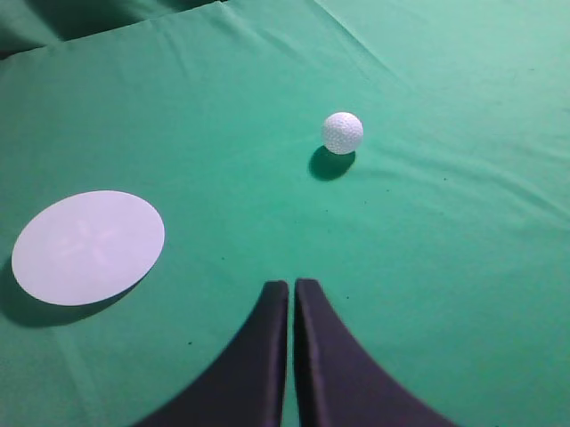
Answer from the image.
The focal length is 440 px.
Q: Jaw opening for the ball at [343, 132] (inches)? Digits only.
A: 1.4
